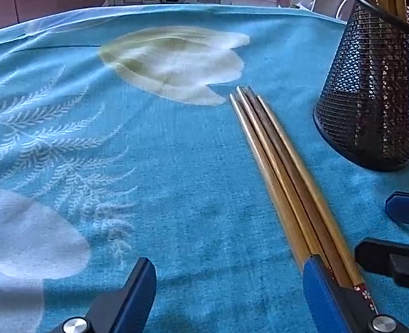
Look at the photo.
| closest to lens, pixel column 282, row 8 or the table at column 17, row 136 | table at column 17, row 136 |
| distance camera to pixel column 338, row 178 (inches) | 7.2 |
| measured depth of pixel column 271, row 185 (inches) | 6.7 |
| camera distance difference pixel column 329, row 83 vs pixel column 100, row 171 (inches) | 1.1 |
